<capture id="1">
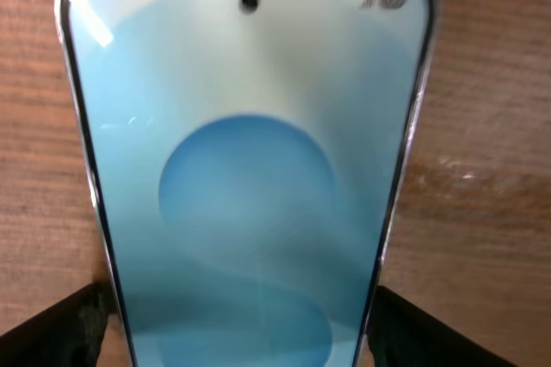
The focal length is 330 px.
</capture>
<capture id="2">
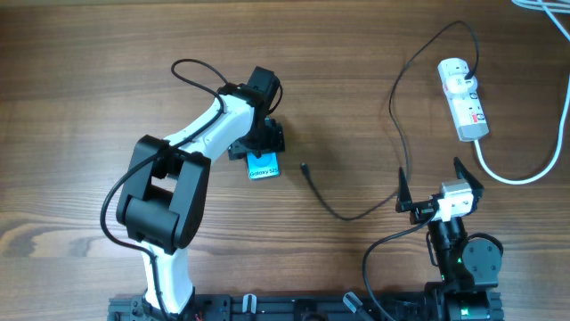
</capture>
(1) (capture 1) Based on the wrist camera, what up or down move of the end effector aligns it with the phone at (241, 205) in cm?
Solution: 3.1 cm up.
